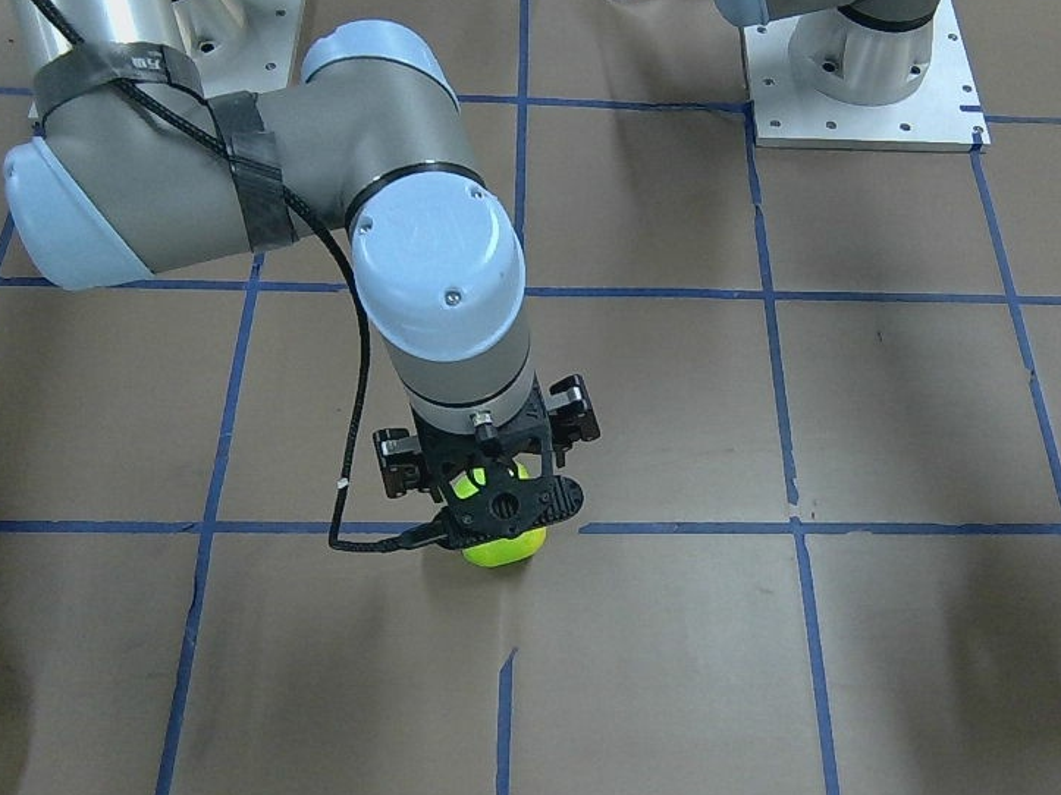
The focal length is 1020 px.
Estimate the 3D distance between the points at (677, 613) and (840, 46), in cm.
62.0
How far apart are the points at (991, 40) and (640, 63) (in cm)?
40.8
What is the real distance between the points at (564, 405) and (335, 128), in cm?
23.9
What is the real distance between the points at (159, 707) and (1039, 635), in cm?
69.2
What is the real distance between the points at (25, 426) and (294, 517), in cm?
25.1
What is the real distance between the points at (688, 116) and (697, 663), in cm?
57.9
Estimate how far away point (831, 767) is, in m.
0.769
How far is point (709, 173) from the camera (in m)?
1.054
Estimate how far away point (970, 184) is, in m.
1.061
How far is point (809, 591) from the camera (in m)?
0.835
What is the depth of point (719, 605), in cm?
83.0
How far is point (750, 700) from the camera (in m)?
0.791
